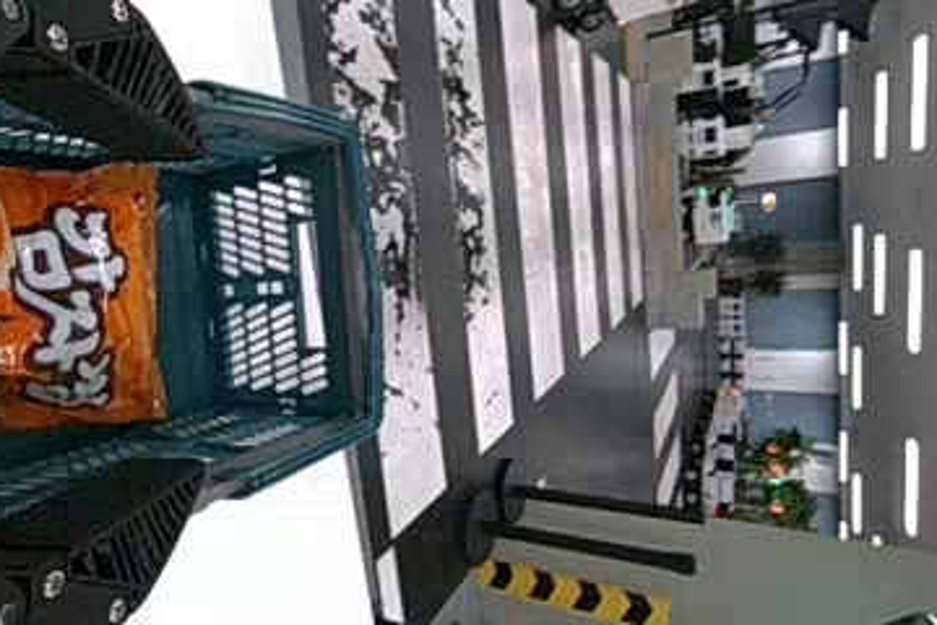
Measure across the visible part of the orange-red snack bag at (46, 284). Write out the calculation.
Real size ~ 13.9 cm
Endpoints: (43, 173), (52, 426)
Size in pixels = sqrt((52 - 43)**2 + (426 - 173)**2) = 253 px
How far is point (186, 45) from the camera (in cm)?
44.6
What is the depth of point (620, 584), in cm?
230.3
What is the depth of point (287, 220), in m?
0.402
